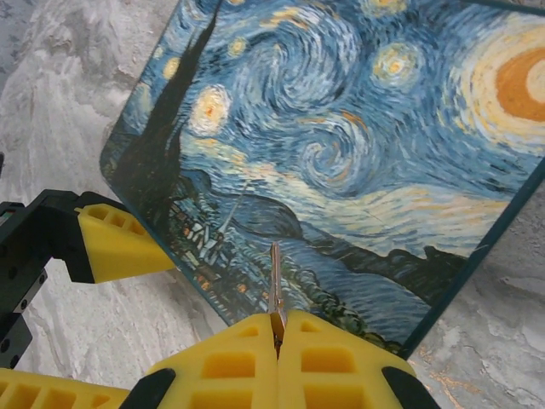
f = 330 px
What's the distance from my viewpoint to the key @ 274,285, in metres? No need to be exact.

0.10 m

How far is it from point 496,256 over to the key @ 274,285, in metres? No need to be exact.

0.11 m

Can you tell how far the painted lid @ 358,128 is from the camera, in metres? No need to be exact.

0.11 m

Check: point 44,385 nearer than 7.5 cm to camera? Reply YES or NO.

NO

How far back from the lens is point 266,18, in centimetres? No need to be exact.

13 cm

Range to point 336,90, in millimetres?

112 mm

